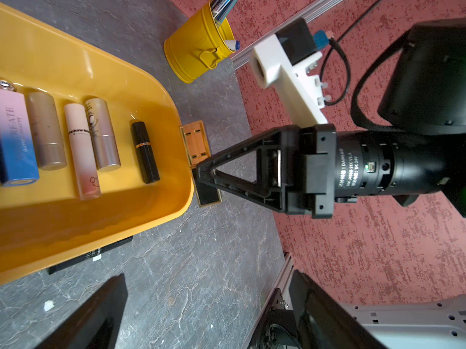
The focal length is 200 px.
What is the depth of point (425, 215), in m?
0.545
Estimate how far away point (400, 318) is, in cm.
30.4
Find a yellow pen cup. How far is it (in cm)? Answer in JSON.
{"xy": [197, 51], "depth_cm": 36.8}
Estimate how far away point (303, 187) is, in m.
0.142
